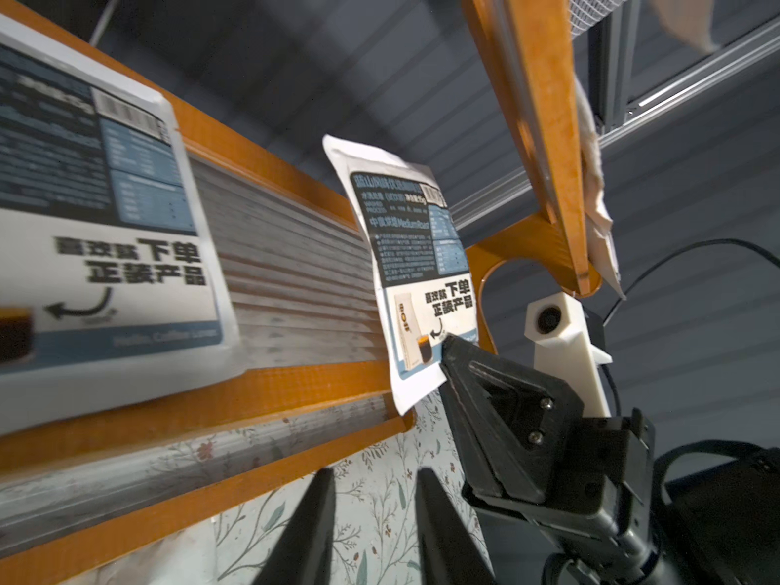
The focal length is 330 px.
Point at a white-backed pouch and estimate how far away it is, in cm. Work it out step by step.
Location: (424, 294)
Edges: (380, 149), (444, 380)
Size in pixels = sqrt((444 - 380)^2 + (380 - 149)^2) = 240 px
Physical size: about 11.7 cm
Depth = focal length * physical size / size in pixels = 330 * 11.7 / 240 = 16.1 cm
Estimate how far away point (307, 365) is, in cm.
16.6
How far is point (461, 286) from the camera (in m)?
0.195
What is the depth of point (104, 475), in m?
0.208
